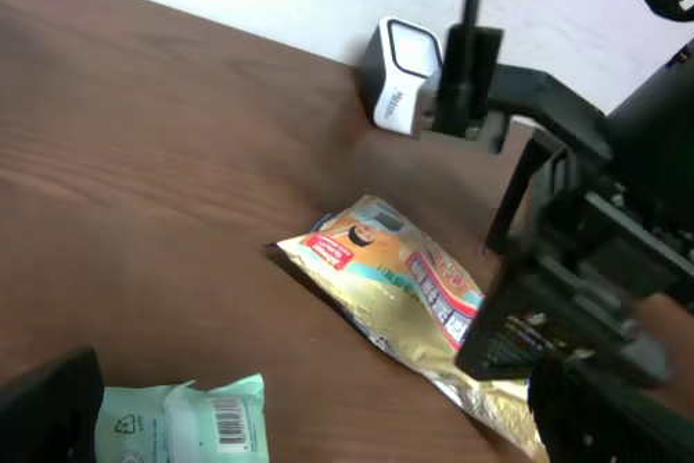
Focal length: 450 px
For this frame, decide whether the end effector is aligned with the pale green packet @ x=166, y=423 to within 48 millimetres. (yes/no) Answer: No.
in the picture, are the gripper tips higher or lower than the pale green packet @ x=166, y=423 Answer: Higher.
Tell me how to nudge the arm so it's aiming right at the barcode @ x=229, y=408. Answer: Left 38 millimetres / down 100 millimetres.
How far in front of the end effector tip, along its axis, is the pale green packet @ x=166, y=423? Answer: About 60 millimetres.
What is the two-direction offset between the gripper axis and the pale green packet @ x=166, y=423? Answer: Left 61 millimetres / down 91 millimetres.
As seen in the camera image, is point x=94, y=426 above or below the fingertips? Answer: Below.
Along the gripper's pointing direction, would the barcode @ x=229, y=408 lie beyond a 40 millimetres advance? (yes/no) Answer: Yes.
